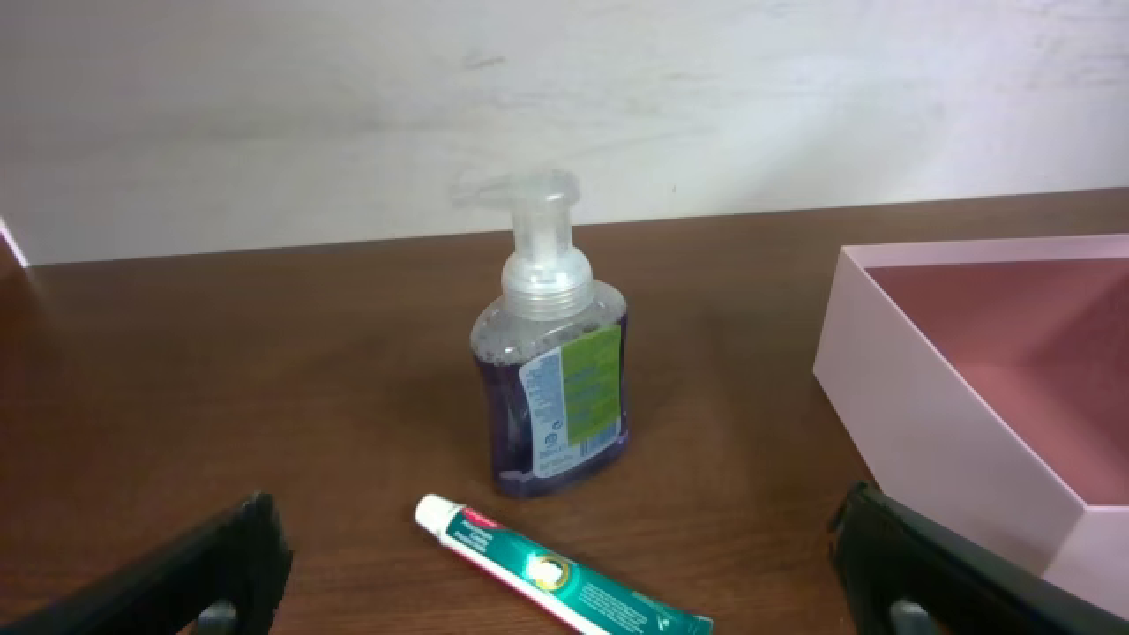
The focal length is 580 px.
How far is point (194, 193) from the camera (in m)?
0.57
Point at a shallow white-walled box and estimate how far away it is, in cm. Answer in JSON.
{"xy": [974, 355], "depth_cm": 37.2}
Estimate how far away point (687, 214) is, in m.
0.62
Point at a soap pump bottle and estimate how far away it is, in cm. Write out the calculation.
Position in the image: (551, 328)
Edges: (471, 342), (625, 323)
Span in pixels = sqrt((625 - 471)**2 + (342 - 323)**2) = 155 px
True span ~ 7.2 cm
Depth = focal length * true span / span in pixels = 580 * 7.2 / 155 = 26.9 cm
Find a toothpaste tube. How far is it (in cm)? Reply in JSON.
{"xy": [583, 597], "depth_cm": 24.1}
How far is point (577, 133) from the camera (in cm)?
56.8
